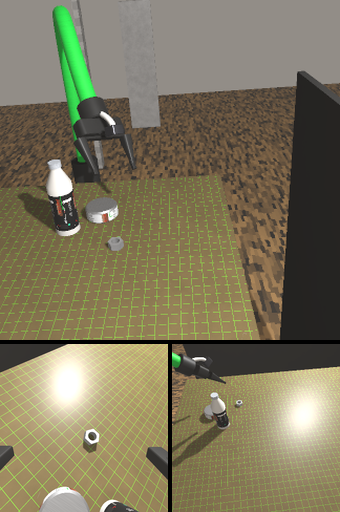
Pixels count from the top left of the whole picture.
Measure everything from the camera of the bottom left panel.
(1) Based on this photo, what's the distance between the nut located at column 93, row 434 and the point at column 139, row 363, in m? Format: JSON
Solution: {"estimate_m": 0.388}
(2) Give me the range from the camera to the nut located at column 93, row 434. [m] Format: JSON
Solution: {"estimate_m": 0.259}
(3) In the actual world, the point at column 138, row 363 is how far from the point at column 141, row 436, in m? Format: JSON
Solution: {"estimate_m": 0.319}
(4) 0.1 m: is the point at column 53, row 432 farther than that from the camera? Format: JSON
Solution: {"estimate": true}
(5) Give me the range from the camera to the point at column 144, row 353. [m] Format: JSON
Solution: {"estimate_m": 0.475}
